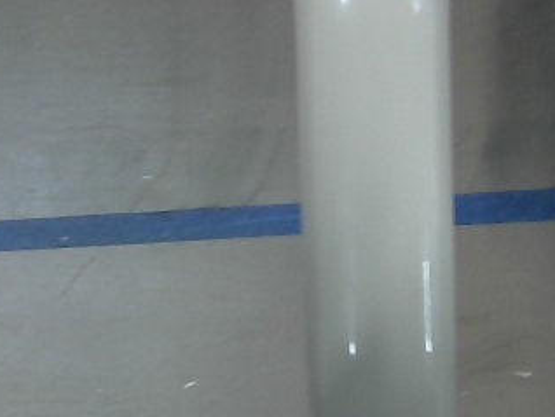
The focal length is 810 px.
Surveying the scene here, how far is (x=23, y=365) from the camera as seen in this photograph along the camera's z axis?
10.35 inches

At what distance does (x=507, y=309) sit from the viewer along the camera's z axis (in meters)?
0.242

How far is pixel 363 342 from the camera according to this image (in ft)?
0.366

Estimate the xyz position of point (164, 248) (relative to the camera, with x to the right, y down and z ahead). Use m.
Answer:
(-0.034, 0.012, 0.244)

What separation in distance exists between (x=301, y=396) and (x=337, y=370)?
149 mm

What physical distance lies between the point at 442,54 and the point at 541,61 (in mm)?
115

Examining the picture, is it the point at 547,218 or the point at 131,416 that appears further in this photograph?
the point at 131,416

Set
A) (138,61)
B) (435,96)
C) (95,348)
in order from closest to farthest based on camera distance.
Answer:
(435,96) < (138,61) < (95,348)

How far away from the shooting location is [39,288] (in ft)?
0.829

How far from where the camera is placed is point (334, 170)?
111mm

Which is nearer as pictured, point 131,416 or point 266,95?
point 266,95

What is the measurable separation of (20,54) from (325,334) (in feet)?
0.493

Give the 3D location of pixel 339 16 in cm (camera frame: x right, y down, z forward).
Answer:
(0.8, -2.6, 10.8)

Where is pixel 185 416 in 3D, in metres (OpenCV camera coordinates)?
(-0.030, 0.067, 0.264)

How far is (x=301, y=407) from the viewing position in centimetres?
25.9

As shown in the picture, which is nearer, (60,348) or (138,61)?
(138,61)

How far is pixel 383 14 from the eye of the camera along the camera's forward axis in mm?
107

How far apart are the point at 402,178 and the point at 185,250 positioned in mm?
142

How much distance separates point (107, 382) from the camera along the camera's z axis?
262mm

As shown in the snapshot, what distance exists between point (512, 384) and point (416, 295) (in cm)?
15.5

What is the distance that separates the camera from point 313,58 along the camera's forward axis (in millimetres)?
111

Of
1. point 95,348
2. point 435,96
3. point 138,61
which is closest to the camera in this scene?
point 435,96
